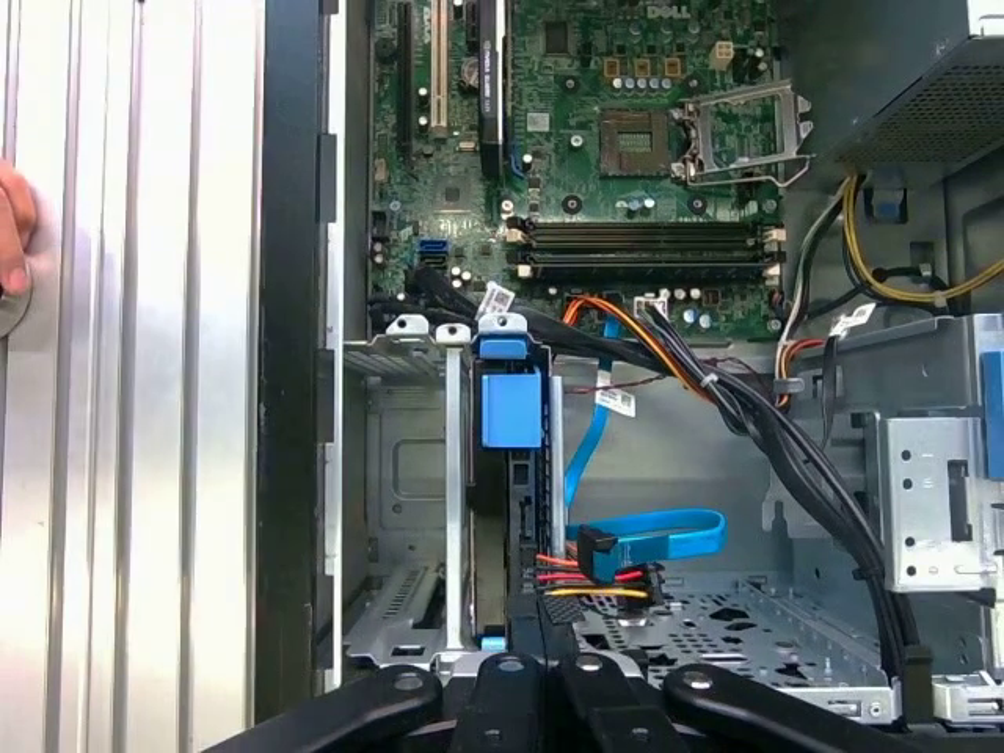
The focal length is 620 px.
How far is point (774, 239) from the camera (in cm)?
35.7
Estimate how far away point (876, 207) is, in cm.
38.5
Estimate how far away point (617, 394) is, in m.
0.33
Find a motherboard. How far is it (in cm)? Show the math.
Location: (542, 168)
Opposite edges: (373, 165), (776, 171)
Size in the image = sqrt((776 - 373)^2 + (171 - 165)^2) = 403 px
Actual size: about 23.8 cm
Depth = focal length * actual size / size in the image = 620 * 23.8 / 403 = 36.6 cm
